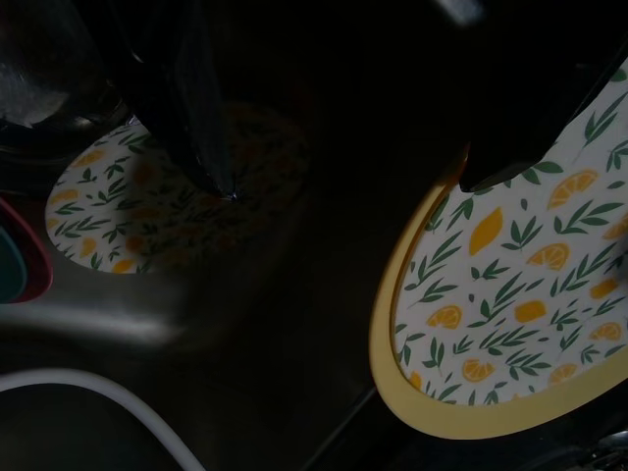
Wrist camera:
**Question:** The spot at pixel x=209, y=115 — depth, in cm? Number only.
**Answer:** 8.9

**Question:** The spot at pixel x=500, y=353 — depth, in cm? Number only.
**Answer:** 17.3

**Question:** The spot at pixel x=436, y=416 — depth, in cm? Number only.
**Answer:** 16.7

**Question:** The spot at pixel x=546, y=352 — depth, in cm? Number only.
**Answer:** 18.9

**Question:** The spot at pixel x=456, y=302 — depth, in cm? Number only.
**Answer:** 14.6

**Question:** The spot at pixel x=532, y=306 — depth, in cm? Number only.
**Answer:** 16.0

